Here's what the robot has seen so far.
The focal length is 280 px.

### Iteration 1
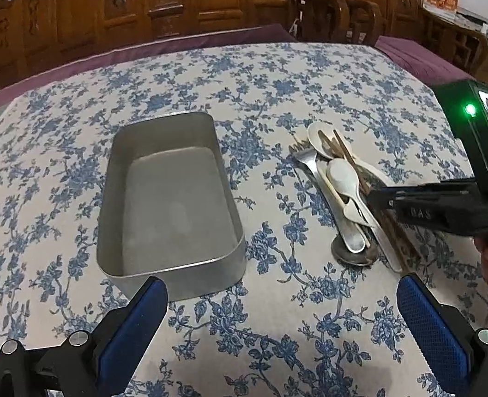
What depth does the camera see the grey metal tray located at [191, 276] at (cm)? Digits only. 20.6
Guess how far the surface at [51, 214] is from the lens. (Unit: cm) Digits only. 30.0

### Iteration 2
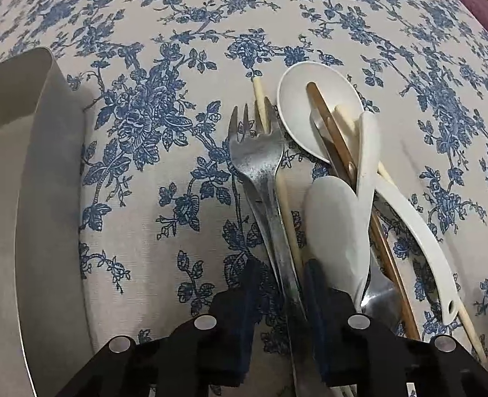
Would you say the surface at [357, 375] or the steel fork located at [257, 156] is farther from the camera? steel fork located at [257, 156]
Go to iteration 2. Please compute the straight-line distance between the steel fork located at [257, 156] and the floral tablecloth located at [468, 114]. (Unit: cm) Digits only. 19.7
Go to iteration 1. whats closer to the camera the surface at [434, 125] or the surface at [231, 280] surface at [231, 280]

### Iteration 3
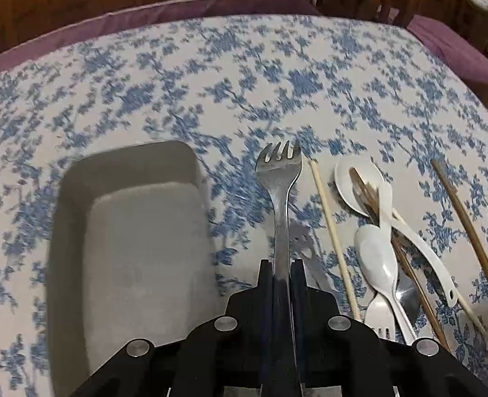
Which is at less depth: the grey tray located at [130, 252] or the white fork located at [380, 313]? white fork
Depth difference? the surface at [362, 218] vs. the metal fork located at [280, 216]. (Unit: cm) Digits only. 10.7
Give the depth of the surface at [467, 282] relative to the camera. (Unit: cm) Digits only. 20.1

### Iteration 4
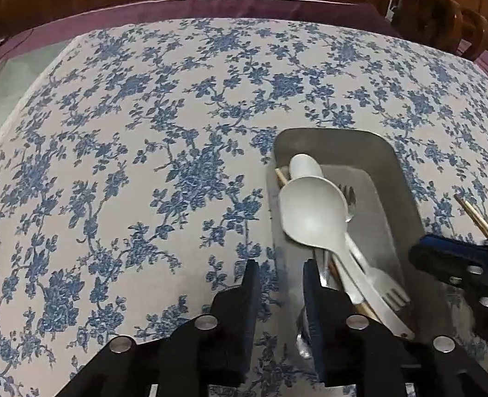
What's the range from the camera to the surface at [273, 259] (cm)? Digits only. 24.4
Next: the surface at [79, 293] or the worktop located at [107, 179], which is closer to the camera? surface at [79, 293]
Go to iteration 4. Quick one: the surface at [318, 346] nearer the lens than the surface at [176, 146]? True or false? True
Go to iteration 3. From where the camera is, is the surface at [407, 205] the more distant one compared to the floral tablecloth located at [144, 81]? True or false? False
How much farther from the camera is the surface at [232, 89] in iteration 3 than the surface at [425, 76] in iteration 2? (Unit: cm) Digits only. 15.7
